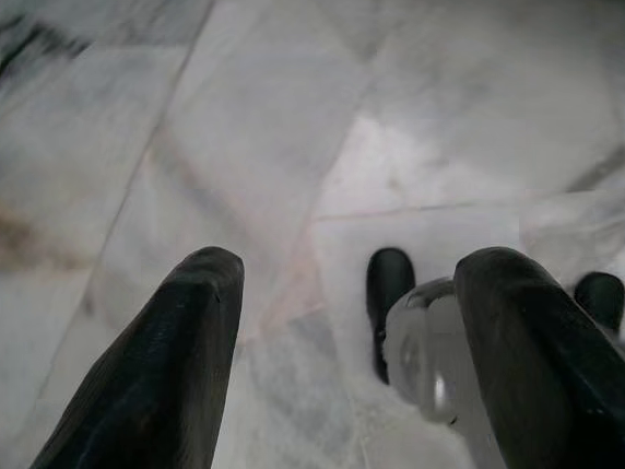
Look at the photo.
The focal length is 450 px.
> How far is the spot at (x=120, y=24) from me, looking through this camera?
67.8 centimetres
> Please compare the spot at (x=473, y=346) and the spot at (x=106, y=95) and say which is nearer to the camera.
The spot at (x=473, y=346)
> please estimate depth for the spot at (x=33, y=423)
67.6 centimetres
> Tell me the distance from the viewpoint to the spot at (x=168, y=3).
66.7 centimetres
